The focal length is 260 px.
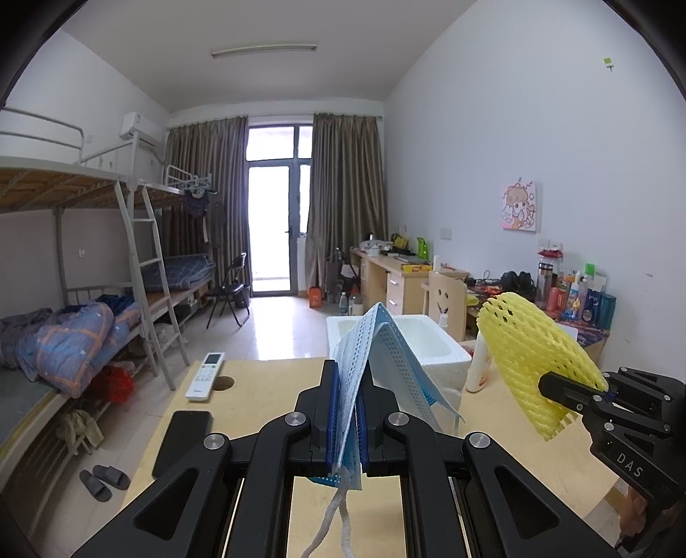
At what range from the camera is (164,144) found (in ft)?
9.074

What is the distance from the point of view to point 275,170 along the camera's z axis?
3.464m

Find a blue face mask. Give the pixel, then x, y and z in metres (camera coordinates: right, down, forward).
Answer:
(377, 356), at (0.016, 0.029, 0.131)

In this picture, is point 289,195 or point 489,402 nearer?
point 489,402

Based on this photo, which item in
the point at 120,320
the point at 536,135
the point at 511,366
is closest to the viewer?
the point at 511,366

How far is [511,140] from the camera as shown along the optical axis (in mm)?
1190

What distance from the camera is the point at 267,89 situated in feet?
8.931

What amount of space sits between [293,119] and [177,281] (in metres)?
2.748

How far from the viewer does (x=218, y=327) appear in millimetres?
2642

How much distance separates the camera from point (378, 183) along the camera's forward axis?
139.81 inches

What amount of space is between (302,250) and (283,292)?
677 millimetres

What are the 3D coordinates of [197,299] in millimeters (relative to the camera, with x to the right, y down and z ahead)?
(-1803, 11, 2873)

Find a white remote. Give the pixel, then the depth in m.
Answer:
[205,376], 0.484 m

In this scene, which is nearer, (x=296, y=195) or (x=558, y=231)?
(x=558, y=231)

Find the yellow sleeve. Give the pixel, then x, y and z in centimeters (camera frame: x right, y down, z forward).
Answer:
(531, 356), at (12.8, 4.0, 14.4)

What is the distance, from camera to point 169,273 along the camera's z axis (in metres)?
2.695

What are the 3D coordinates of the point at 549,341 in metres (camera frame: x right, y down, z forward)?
(0.136, 0.028, 0.136)

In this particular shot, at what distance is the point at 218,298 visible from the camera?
125.14 inches

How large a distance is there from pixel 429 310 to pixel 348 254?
8.097 feet

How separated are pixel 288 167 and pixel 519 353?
3.982 metres
